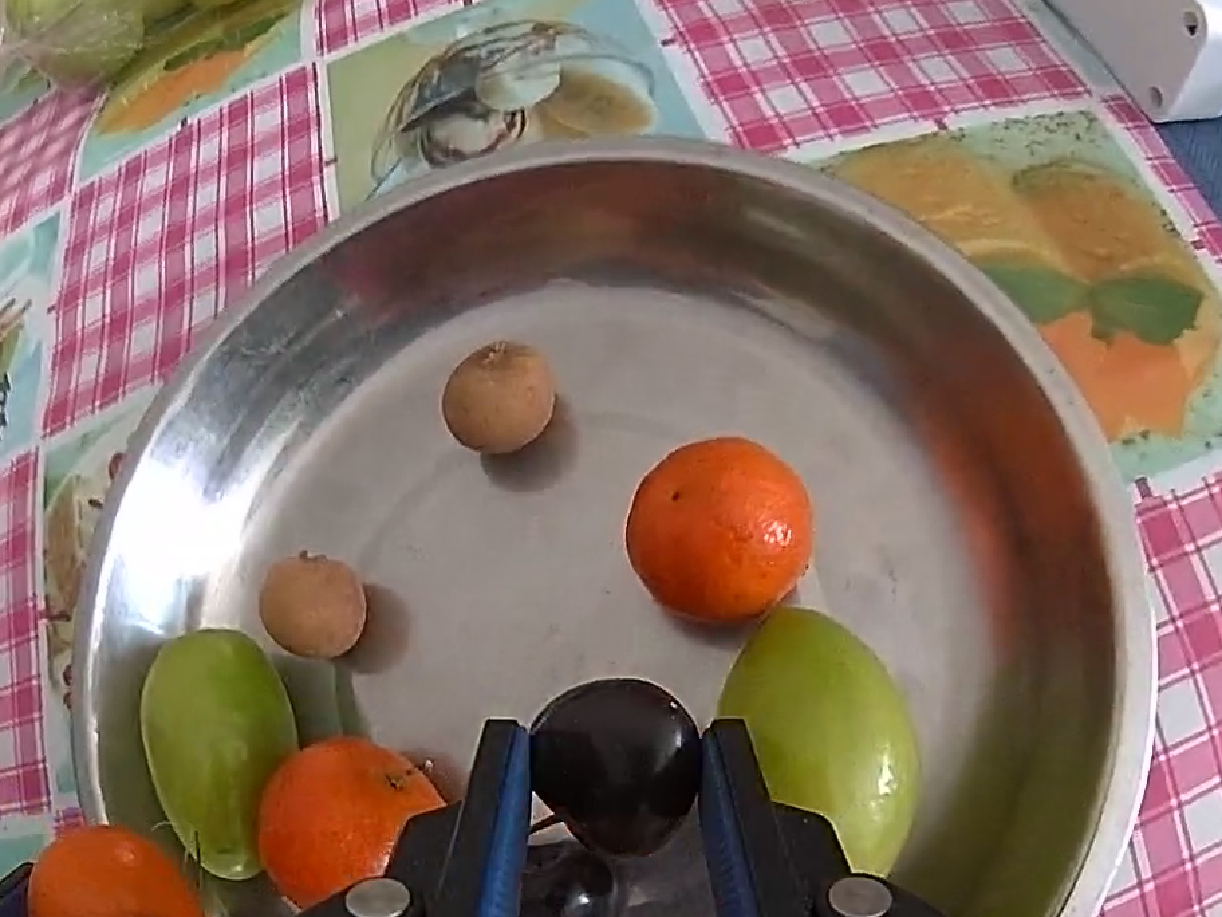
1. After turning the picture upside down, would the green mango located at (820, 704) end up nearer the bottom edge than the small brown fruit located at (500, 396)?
no
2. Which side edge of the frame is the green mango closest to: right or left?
right
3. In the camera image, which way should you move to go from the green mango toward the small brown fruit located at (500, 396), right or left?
left
